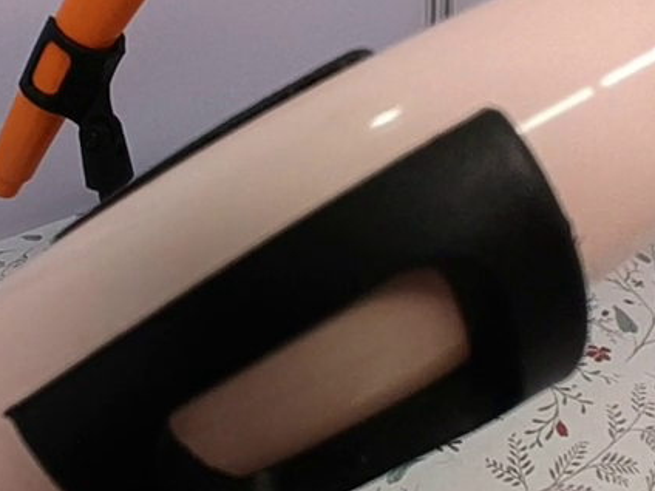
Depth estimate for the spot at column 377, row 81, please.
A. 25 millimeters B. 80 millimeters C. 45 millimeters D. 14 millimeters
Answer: C
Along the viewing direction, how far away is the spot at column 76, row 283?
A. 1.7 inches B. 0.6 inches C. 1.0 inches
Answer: A
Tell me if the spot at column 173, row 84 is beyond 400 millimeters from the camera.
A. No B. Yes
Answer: B
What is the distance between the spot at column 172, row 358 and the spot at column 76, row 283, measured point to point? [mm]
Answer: 11 millimeters
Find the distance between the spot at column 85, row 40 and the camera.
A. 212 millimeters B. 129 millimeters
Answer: A
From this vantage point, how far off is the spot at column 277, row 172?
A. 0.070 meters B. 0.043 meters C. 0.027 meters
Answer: B
